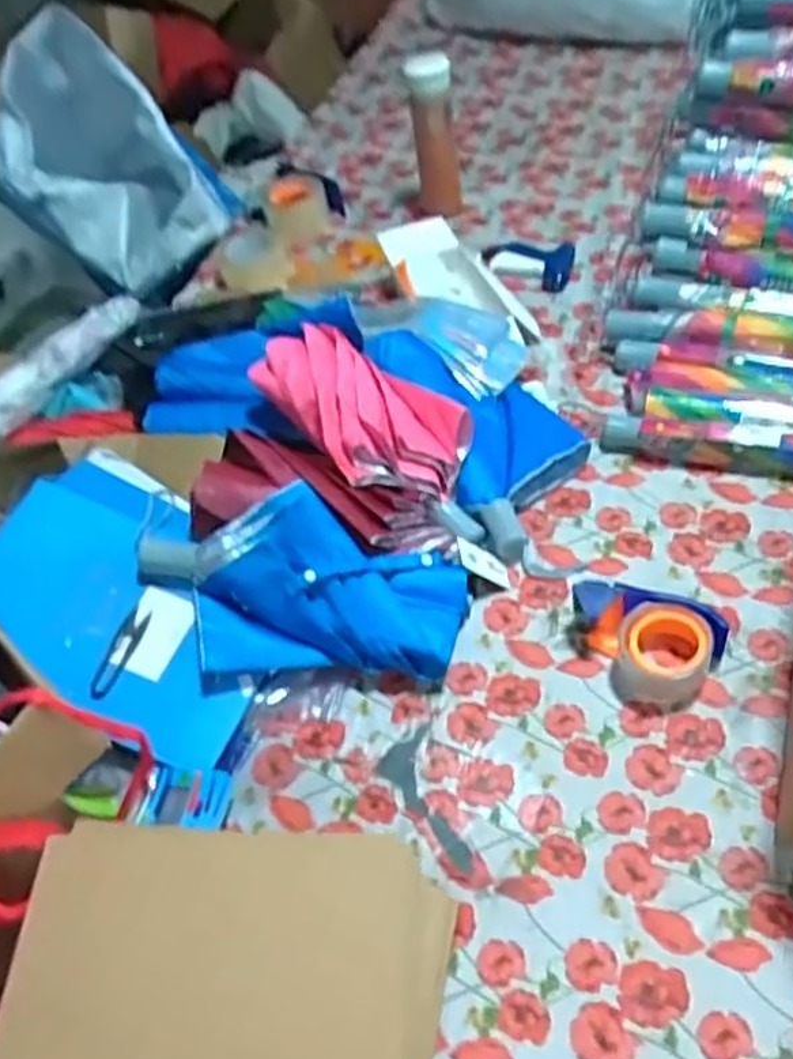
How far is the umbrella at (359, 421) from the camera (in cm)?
88.9
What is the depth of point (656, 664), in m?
0.72
